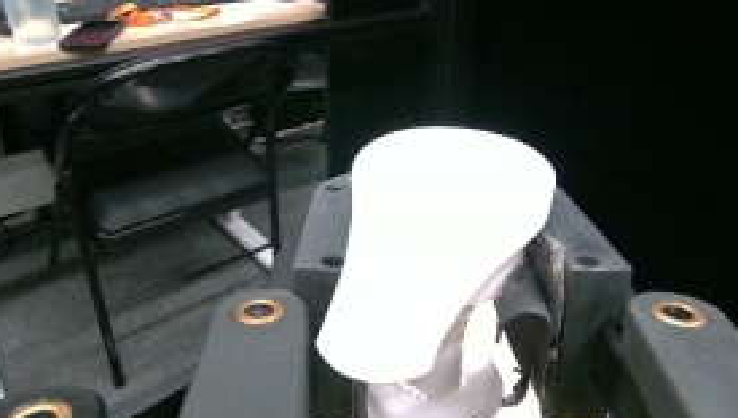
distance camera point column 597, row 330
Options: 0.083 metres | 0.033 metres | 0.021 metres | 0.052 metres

0.083 metres

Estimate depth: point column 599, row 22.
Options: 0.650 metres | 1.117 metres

1.117 metres

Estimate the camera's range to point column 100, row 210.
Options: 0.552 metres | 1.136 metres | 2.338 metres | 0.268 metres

1.136 metres

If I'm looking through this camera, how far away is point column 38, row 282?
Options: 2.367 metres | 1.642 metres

1.642 metres

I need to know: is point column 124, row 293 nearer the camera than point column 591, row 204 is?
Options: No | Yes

No

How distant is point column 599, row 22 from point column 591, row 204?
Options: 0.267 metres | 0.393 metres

0.393 metres

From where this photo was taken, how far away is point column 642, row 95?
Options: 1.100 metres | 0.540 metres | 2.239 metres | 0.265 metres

1.100 metres

